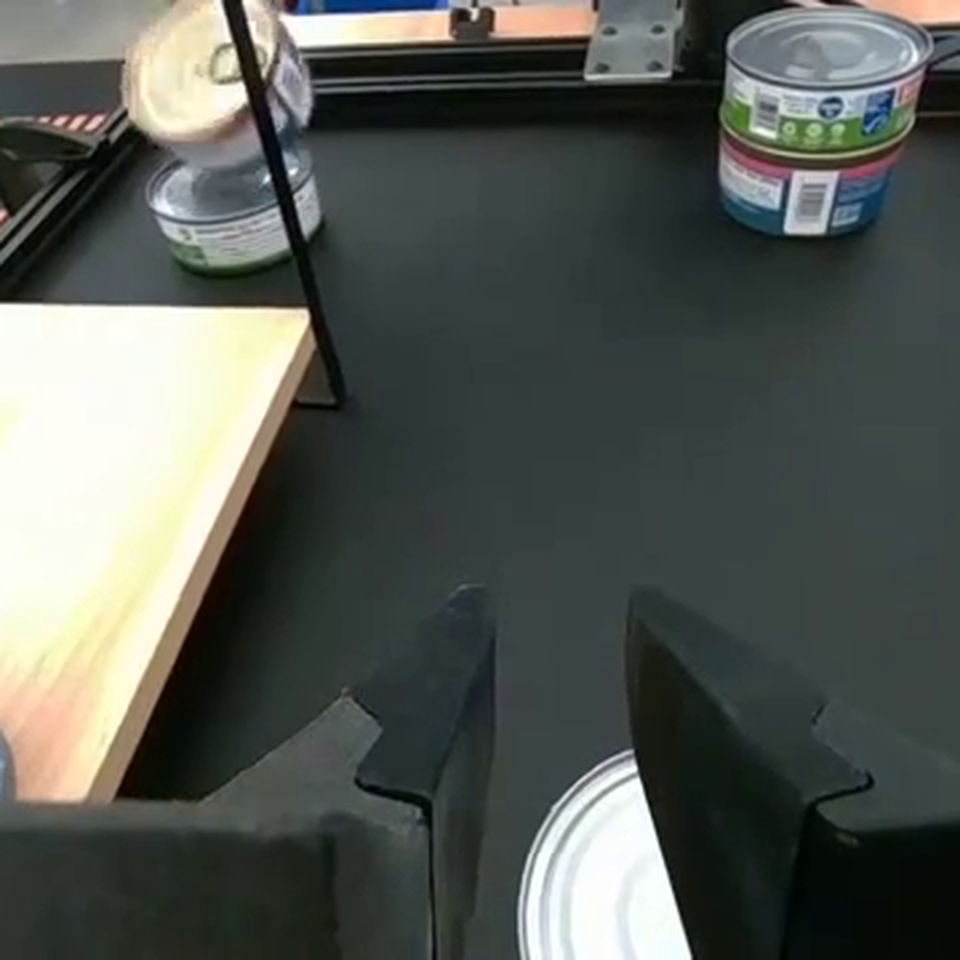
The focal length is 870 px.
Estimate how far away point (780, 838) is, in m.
0.06
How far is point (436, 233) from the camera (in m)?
0.45
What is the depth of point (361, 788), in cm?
6.1
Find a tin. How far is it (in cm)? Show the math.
Position in the image: (822, 62)
Opposite edges: (726, 81), (921, 81)
Span in pixels = 921 - 726 = 195 px
Actual span ≈ 8.0 cm
Depth = focal length * actual span / span in pixels = 870 * 8.0 / 195 = 35.7 cm
